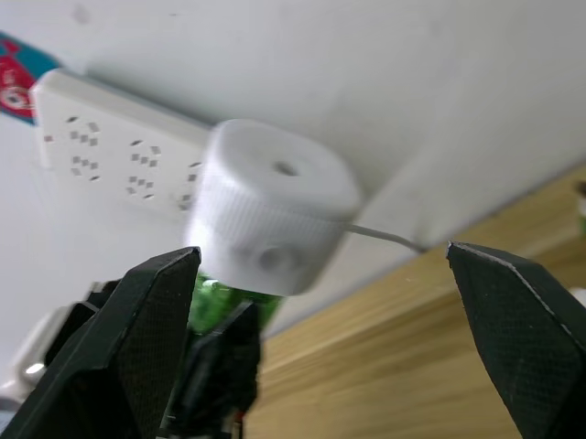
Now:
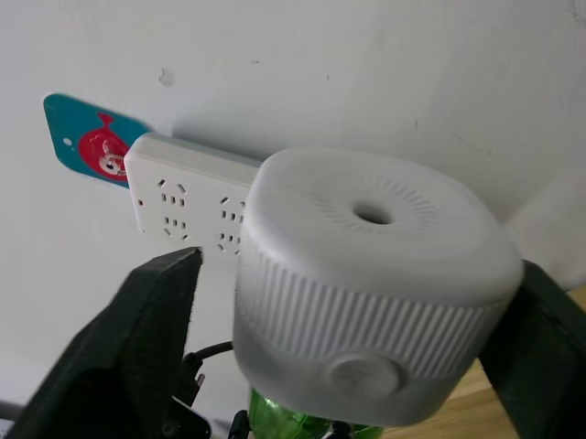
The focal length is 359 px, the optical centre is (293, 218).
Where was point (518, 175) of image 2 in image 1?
[392, 146]
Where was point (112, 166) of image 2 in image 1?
[14, 99]
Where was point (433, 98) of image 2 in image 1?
[326, 72]
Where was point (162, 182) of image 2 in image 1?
[73, 119]
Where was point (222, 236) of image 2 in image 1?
[132, 179]
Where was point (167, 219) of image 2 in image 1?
[76, 159]
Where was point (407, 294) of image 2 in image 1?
moved
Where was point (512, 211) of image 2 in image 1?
[387, 177]
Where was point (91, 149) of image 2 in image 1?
out of view
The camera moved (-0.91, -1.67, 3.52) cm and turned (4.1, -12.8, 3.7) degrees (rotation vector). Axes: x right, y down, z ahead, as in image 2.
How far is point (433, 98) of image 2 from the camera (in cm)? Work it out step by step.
In image 1: (326, 72)
Lens distortion: small
With the camera's turn undone = (326, 72) rotated by (-4.1, 12.8, -3.7) degrees = (399, 91)
Shift in x = 399 - 433 = -34 px
Pixels from centre = 399 - 293 = 106 px
Depth = (focal length * move right - pixels from centre * move ahead) / shift = (359 * (-0.91) - 106 * 3.52) / (-34) = (-326.69 - 373.12) / (-34) = -699.81 / (-34) = 20.6 cm
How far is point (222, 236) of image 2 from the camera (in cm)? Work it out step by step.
In image 1: (132, 179)
Lens distortion: small
With the camera's turn undone = (132, 179) rotated by (-4.1, 12.8, -3.7) degrees = (220, 214)
Shift in y = 214 - 236 = -22 px
Pixels from centre = 214 - 218 = -4 px
Depth = (focal length * move down - pixels from centre * move ahead) / shift = (359 * (-1.67) - (-4) * 3.52) / (-22) = (-599.53 - (-14.08)) / (-22) = -585.45 / (-22) = 26.6 cm
